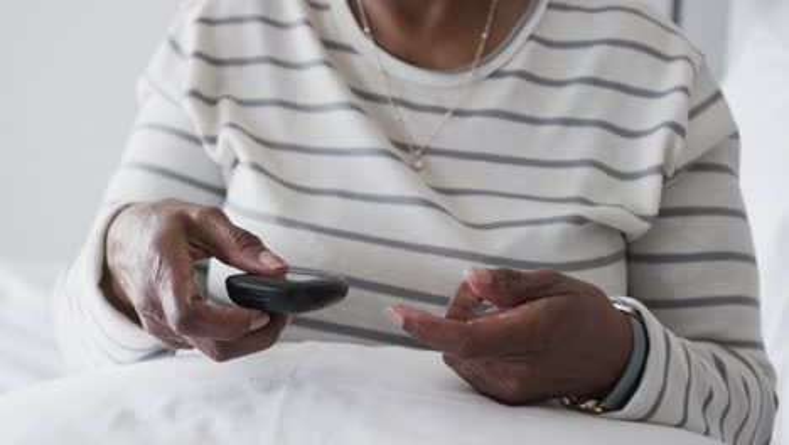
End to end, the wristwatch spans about 7.2cm.
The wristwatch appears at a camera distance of 114.3cm.
